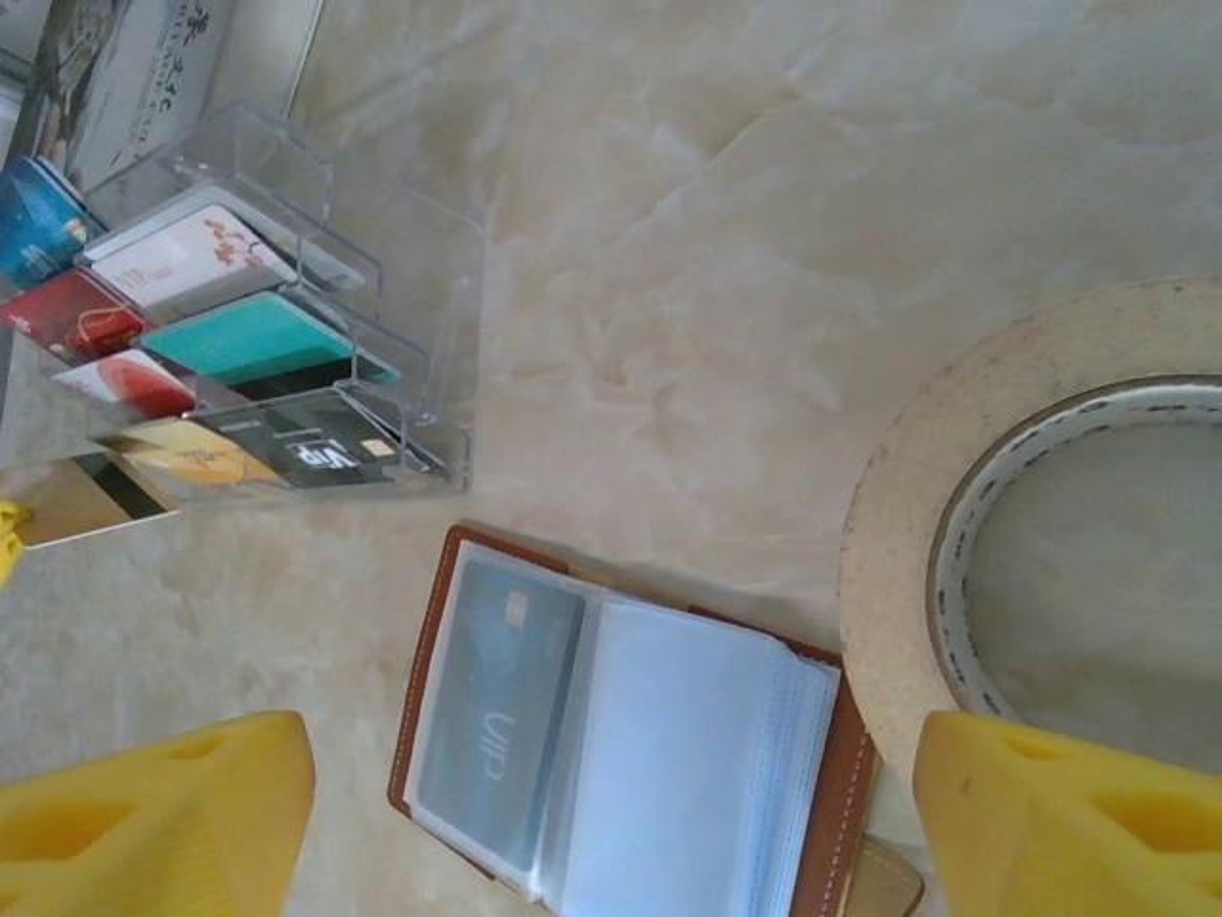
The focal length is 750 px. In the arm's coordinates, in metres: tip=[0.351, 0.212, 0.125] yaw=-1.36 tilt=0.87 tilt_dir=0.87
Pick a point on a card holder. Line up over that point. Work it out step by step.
Card holder: pixel (631, 765)
Spot straight below the gripper: (834, 695)
Gap right in the picture ≈ -0.068 m
Gap up in the picture ≈ -0.024 m
Picture right, in the arm's axes = (cos(yaw), sin(yaw)) = (cos(-1.36), sin(-1.36)) = (0.209, -0.978)
Picture up, in the arm's axes = (-sin(yaw), cos(yaw)) = (0.978, 0.209)
Move = gap right × picture right + gap up × picture up = -0.068 × (0.209, -0.978) + (-0.024) × (0.978, 0.209) = (-0.038, 0.061) m
New position = tip + move = (0.351, 0.212) + (-0.038, 0.061) = (0.313, 0.273) m
Distance to move = √((-0.038)² + 0.061²) = 0.072 m
Lined up before moving (within 0.02 m)? 0.072 ≥ 0.02, so no
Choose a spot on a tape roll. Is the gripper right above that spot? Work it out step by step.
Tape roll: pixel (1032, 516)
Spot straight below the gripper: (834, 695)
Gap right in the picture ≈ 0.036 m
Gap up in the picture ≈ 0.038 m
Picture right, in the arm's axes = (cos(yaw), sin(yaw)) = (cos(-1.36), sin(-1.36)) = (0.209, -0.978)
Picture up, in the arm's axes = (-sin(yaw), cos(yaw)) = (0.978, 0.209)
Move = gap right × picture right + gap up × picture up = 0.036 × (0.209, -0.978) + 0.038 × (0.978, 0.209) = (0.045, -0.027) m
New position = tip + move = (0.351, 0.212) + (0.045, -0.027) = (0.396, 0.185) m
Distance to move = √(0.045² + (-0.027)²) = 0.052 m
Lined up (within 0.02 m)? 0.052 ≥ 0.02, so no
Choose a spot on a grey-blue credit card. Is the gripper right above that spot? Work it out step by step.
Grey-blue credit card: pixel (493, 707)
Spot straight below the gripper: (834, 695)
Gap right in the picture ≈ -0.119 m
Gap up in the picture ≈ -0.012 m
Picture right, in the arm's axes = (cos(yaw), sin(yaw)) = (cos(-1.36), sin(-1.36)) = (0.209, -0.978)
Picture up, in the arm's axes = (-sin(yaw), cos(yaw)) = (0.978, 0.209)
Move = gap right × picture right + gap up × picture up = -0.119 × (0.209, -0.978) + (-0.012) × (0.978, 0.209) = (-0.037, 0.114) m
New position = tip + move = (0.351, 0.212) + (-0.037, 0.114) = (0.314, 0.326) m
Distance to move = √((-0.037)² + 0.114²) = 0.120 m
Lined up (within 0.02 m)? 0.120 ≥ 0.02, so no
